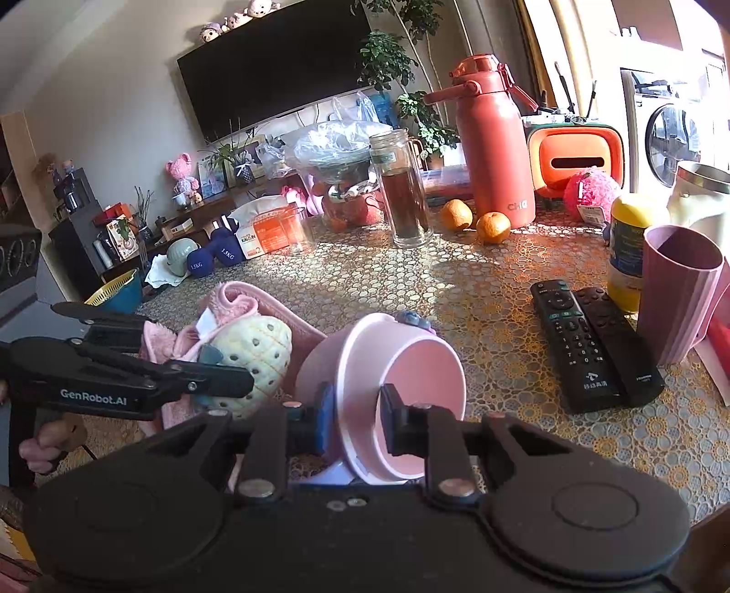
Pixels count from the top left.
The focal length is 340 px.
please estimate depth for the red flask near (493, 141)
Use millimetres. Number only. 407
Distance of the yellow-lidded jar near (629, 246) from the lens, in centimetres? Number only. 22.5
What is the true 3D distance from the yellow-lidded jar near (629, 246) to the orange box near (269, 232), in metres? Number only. 0.610
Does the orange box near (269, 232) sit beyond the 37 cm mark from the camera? Yes.
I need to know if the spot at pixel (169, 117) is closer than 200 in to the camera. Yes.
